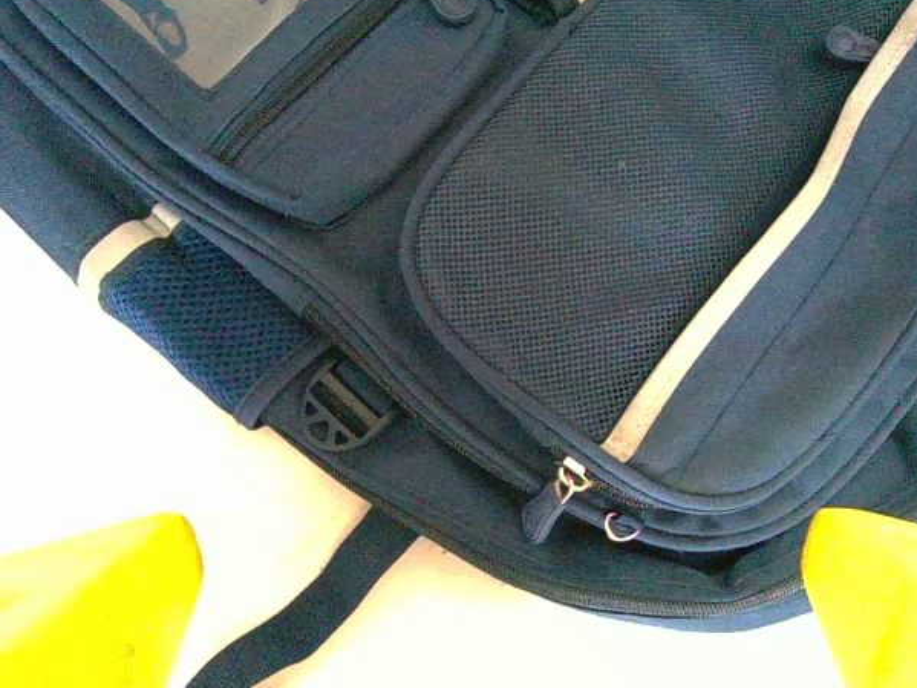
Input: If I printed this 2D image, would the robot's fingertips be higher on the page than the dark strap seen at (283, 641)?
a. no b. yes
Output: b
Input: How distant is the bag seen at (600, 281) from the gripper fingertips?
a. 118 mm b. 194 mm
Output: a
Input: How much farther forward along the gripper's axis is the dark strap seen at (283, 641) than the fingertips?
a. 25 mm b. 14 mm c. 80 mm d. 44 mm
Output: c
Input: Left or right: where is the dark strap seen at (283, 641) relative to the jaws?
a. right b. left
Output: b
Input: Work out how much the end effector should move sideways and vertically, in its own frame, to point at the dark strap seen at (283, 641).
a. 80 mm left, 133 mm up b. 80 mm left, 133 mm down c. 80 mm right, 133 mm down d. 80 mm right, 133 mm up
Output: b
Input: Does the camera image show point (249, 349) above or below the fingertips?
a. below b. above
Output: b
